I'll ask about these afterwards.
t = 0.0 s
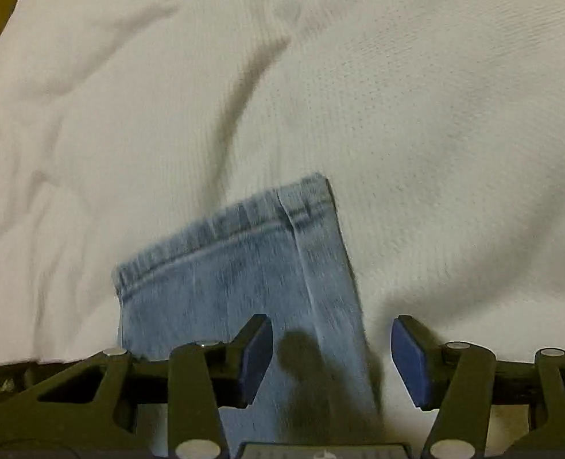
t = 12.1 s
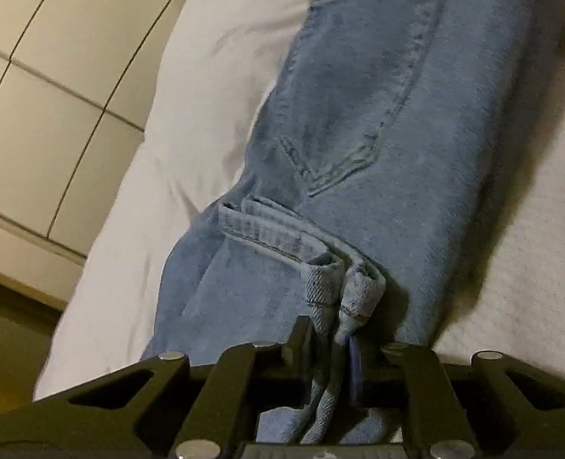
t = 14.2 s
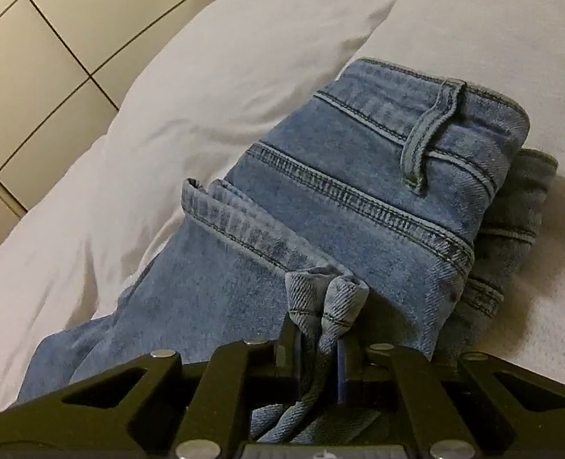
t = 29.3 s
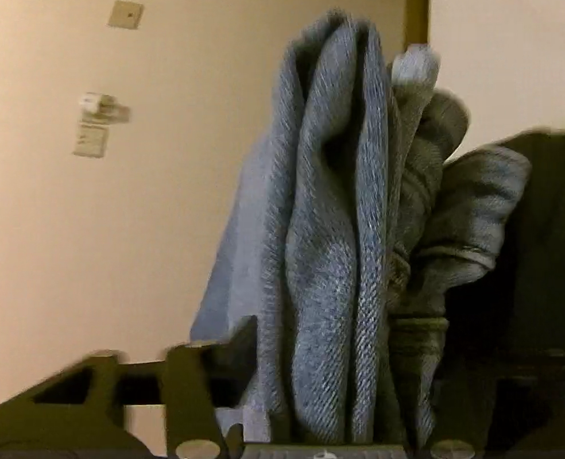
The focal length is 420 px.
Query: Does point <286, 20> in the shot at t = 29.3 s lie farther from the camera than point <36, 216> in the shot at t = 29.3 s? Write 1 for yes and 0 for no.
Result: 1
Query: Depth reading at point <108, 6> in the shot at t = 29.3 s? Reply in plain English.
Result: Point <108, 6> in the shot at t = 29.3 s sits 121.4 cm from the camera.
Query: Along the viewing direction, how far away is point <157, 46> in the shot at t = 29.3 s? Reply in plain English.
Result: Relative to the camera, point <157, 46> in the shot at t = 29.3 s sits at a depth of 126.8 cm.
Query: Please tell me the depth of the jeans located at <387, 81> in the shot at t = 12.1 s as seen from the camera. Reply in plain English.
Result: The jeans located at <387, 81> in the shot at t = 12.1 s lies at roughly 14.6 cm from the camera.
